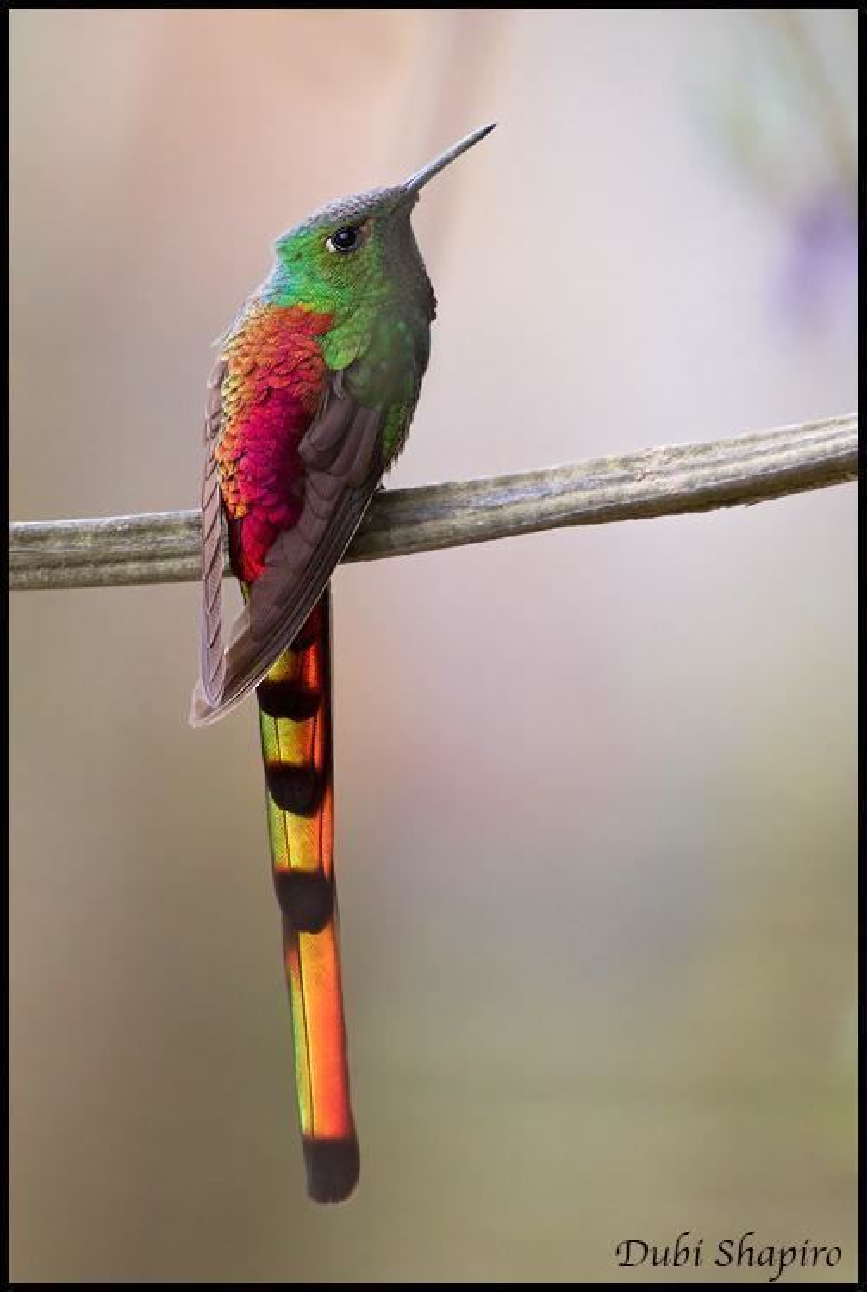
width of the thin branch at [471, 503]? [centimetres] Reply in plain English.
Answer:
In reality, the thin branch at [471, 503] is 0.9 cm wide.
